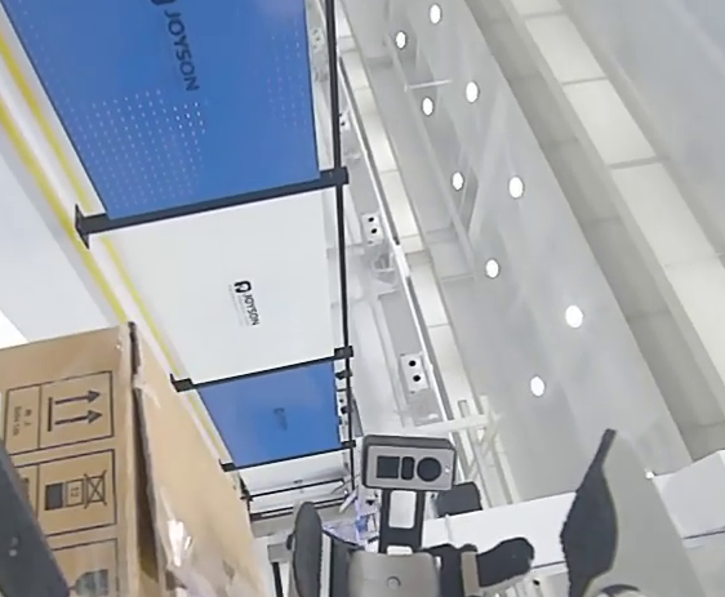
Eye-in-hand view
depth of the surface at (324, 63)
244.4 cm
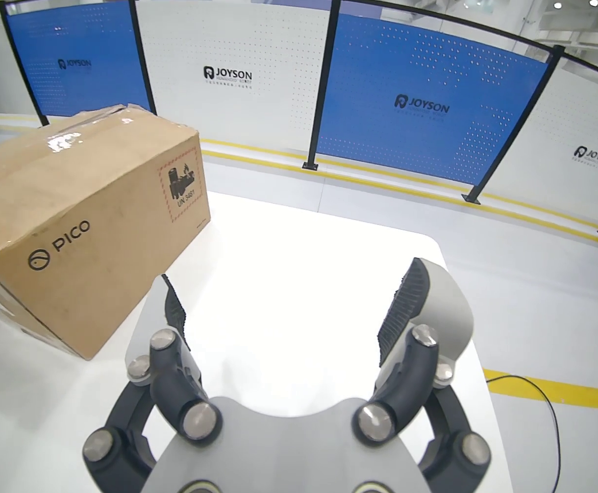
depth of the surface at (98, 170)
23.3 cm
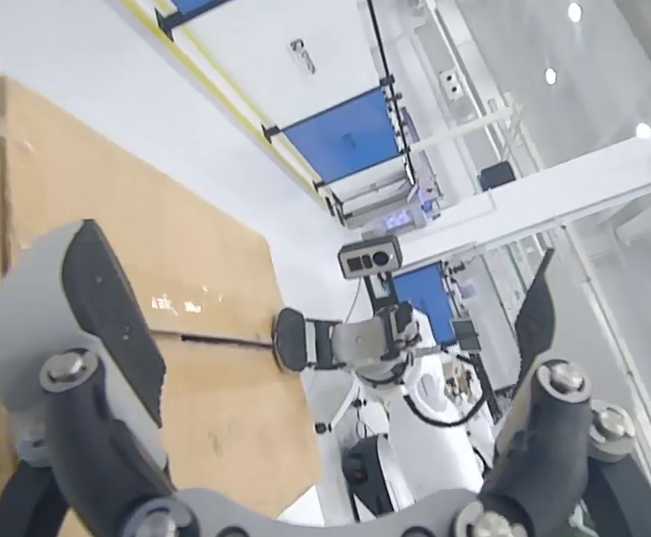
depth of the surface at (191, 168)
228.4 cm
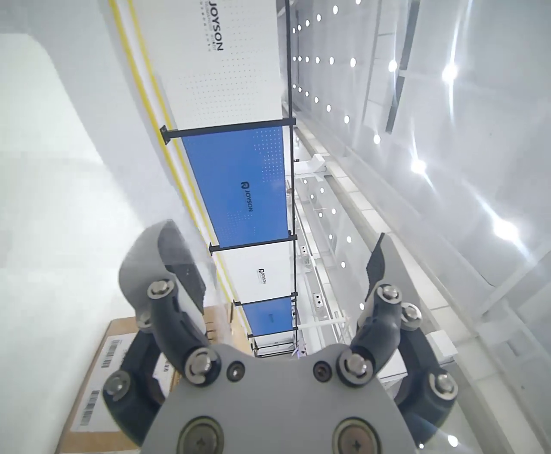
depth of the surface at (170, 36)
140.6 cm
